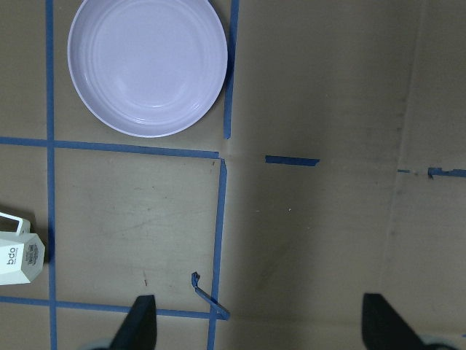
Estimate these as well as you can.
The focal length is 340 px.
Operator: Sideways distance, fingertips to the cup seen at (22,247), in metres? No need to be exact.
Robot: From here, 0.29 m left.
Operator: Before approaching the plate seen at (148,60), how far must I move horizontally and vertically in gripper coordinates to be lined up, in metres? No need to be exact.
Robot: It's 0.13 m left and 0.18 m up.
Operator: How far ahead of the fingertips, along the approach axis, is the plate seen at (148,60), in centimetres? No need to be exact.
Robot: 30 cm more.
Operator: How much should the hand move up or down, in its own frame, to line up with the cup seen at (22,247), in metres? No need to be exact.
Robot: The gripper should go 0.06 m down.
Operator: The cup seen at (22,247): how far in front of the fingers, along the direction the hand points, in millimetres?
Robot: About 267 mm along the axis.
